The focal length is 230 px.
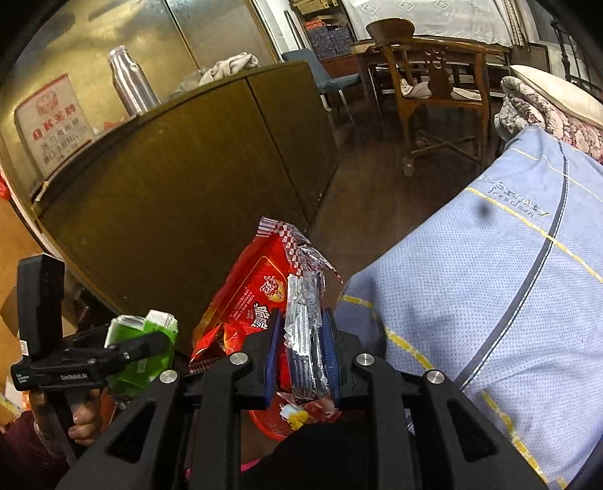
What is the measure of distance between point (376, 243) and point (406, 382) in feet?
2.703

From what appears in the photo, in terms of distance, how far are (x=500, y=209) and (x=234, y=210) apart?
0.514 metres

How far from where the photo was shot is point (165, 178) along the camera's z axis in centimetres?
34.9

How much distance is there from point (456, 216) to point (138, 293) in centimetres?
44.2

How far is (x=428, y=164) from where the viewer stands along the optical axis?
1.077 meters

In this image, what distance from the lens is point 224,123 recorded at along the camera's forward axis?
461mm

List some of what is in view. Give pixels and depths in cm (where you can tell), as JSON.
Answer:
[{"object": "carton", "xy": [146, 371], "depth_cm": 14.8}, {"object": "brown wooden cabinet", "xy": [169, 181], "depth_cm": 35.9}, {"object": "light blue cover", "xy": [489, 302], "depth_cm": 11.2}, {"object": "metal bottle", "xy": [130, 81]}, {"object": "red snack wrapper", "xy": [256, 287], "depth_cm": 11.7}, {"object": "wooden chair", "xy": [433, 87], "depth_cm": 63.5}]

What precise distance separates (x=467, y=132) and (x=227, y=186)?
177.4 cm

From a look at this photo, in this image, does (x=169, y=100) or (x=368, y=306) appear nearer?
(x=368, y=306)

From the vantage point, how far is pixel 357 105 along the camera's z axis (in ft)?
7.628

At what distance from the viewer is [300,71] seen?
0.774 metres

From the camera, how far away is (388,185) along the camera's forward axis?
3.469 ft

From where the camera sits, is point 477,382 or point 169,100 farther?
point 169,100

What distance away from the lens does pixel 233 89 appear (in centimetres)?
46.4

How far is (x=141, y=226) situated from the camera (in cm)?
31.6

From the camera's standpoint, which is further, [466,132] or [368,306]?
[466,132]

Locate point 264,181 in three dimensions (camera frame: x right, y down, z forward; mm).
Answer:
(-109, -215, 630)

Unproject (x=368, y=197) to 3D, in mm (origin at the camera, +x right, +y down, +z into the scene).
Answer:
(307, -284, 1043)
